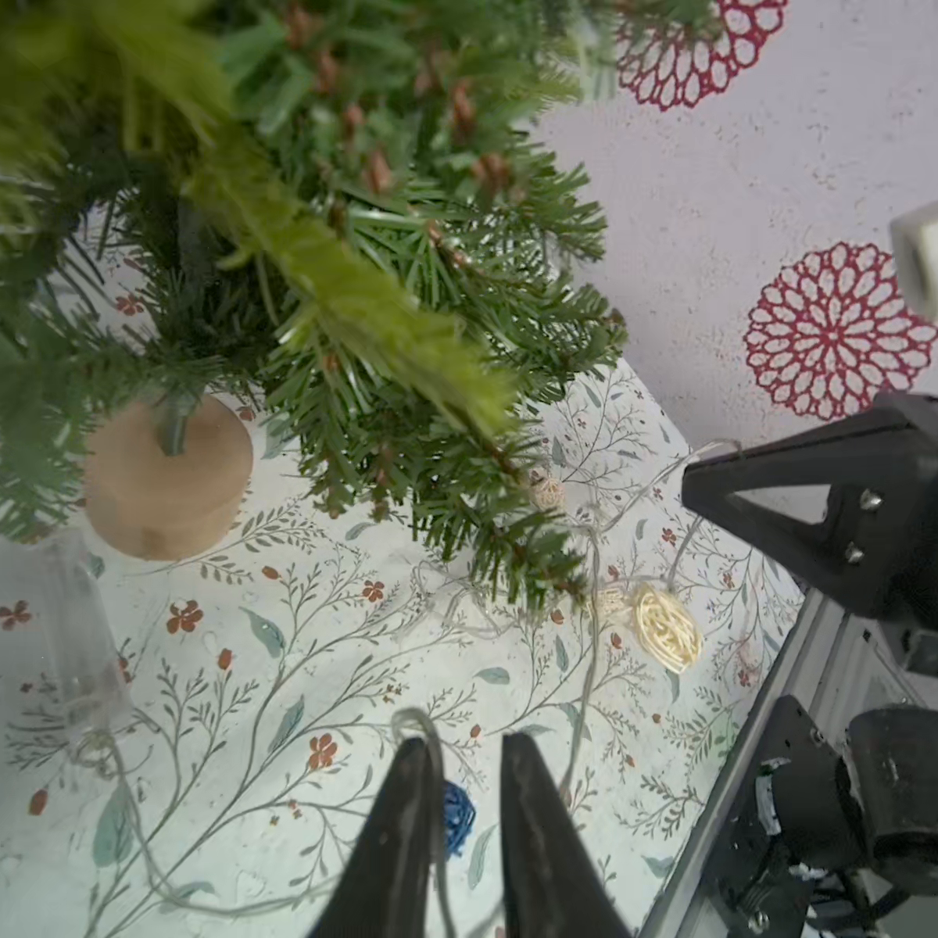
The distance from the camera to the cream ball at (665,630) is 43.5 cm.
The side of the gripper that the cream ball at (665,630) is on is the right.
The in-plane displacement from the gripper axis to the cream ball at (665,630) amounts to 15.4 cm to the right and 22.4 cm down.
